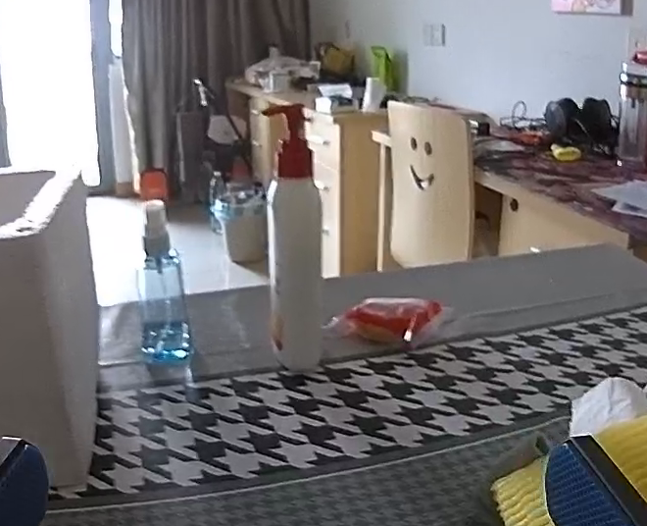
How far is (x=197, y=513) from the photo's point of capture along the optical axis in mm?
309

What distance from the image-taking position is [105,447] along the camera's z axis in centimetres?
35.7

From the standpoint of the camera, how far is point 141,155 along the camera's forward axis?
3580mm

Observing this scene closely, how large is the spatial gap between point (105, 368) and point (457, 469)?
0.908 feet

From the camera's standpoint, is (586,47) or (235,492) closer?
(235,492)

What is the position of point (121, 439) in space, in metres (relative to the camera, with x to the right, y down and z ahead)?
(-0.131, 0.115, 0.367)

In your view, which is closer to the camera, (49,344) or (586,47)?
(49,344)

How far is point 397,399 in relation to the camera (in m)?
0.418

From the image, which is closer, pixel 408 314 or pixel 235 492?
pixel 235 492

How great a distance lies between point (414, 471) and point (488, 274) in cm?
33.7

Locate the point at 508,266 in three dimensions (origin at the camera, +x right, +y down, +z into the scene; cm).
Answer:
(20.8, 0.4, 65.8)

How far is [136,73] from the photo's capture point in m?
3.445

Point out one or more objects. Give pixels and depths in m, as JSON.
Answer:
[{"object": "white pump bottle", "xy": [296, 260], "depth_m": 0.424}, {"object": "small blue spray bottle", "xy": [161, 294], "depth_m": 0.448}, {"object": "red packet", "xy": [386, 321], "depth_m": 0.489}]

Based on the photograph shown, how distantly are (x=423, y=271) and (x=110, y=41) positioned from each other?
3.457m

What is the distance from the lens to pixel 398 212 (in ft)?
4.922

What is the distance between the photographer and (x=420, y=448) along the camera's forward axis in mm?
366

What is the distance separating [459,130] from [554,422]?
2.801 feet

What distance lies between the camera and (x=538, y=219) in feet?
3.301
